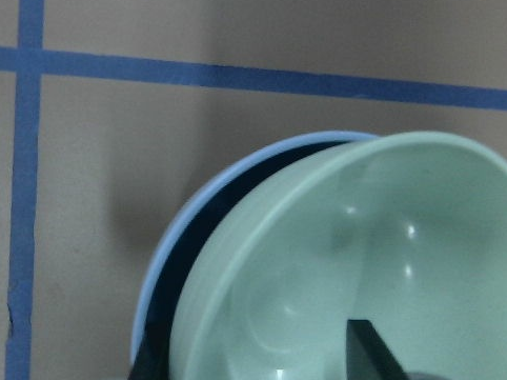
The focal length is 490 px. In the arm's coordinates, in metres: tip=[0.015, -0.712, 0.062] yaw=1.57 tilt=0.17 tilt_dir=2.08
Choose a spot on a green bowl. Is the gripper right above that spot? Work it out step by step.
Green bowl: at (411, 233)
Where the gripper would land: (247, 328)
Offset right in the picture ≈ 0.063 m
Offset up in the picture ≈ 0.033 m
Picture right, in the arm's axes = (cos(yaw), sin(yaw)) = (cos(1.57), sin(1.57)) = (0.001, 1.000)
Picture up, in the arm's axes = (-sin(yaw), cos(yaw)) = (-1.000, 0.001)
Move = offset right × picture right + offset up × picture up = 0.063 × (0.001, 1.000) + 0.033 × (-1.000, 0.001) = (-0.033, 0.063) m
Goal = tip + move = (0.015, -0.712) + (-0.033, 0.063) = (-0.018, -0.649) m
Distance to move = √((-0.033)² + 0.063²) = 0.071 m
Lined up (within 0.02 m)? 0.071 ≥ 0.02, so no
